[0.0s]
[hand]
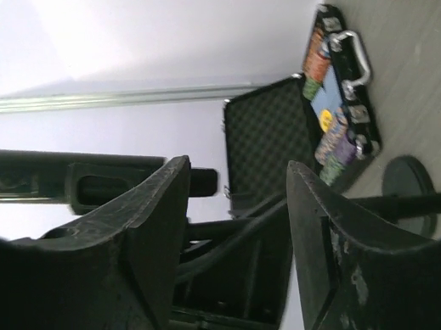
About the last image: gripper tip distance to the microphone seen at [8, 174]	15.1 cm.
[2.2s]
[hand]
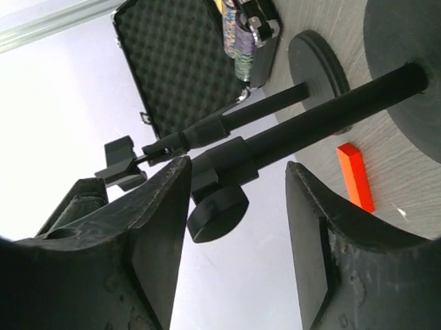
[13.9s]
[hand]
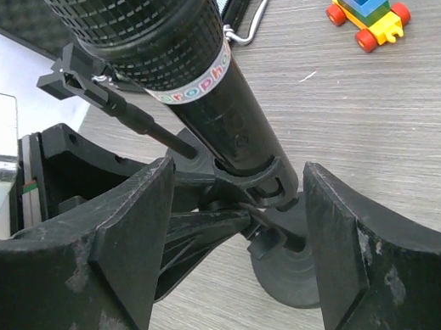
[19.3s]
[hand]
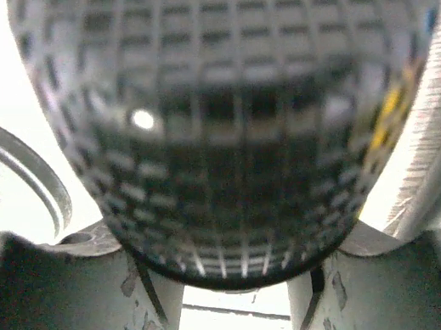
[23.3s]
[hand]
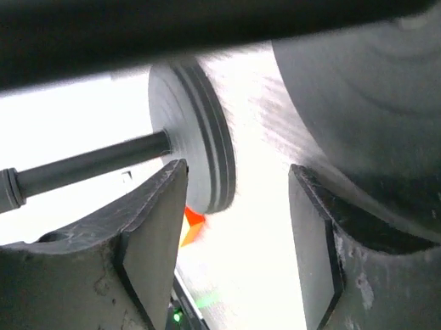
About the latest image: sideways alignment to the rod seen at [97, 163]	8.3 cm to the left.
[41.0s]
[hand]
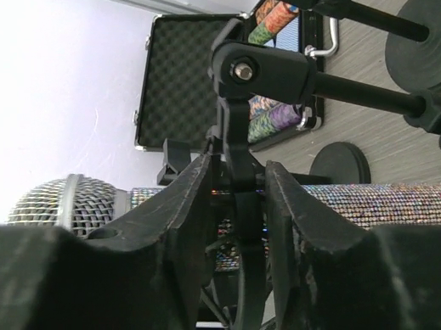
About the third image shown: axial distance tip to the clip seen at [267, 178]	3.7 cm.
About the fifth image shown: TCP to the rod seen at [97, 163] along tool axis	3.9 cm.
